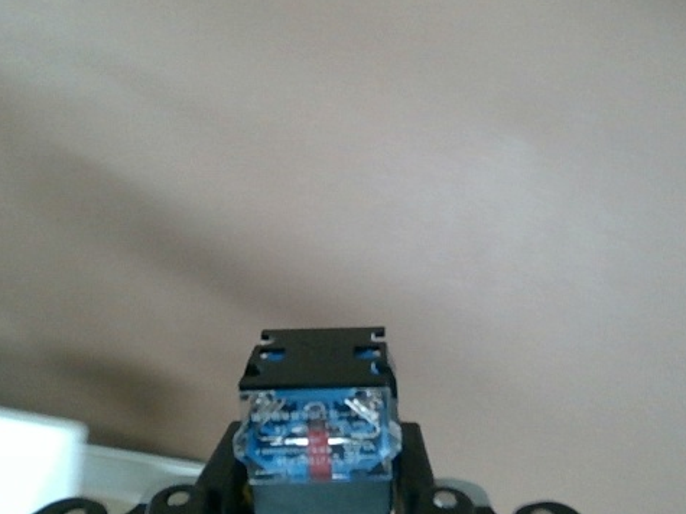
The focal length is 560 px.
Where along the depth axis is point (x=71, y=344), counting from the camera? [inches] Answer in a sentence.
In this image, the depth of point (x=71, y=344) is roughly 19.0 inches.

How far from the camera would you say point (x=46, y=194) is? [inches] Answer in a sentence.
In this image, the depth of point (x=46, y=194) is roughly 18.9 inches.

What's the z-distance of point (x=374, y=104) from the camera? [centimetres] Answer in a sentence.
Measured from the camera, point (x=374, y=104) is 44.6 centimetres away.

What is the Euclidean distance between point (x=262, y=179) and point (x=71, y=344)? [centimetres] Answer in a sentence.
The distance from point (x=262, y=179) to point (x=71, y=344) is 21.6 centimetres.

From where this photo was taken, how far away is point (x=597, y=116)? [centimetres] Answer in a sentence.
The distance from the camera to point (x=597, y=116) is 42.7 centimetres.

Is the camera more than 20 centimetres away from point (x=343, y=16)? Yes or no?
yes

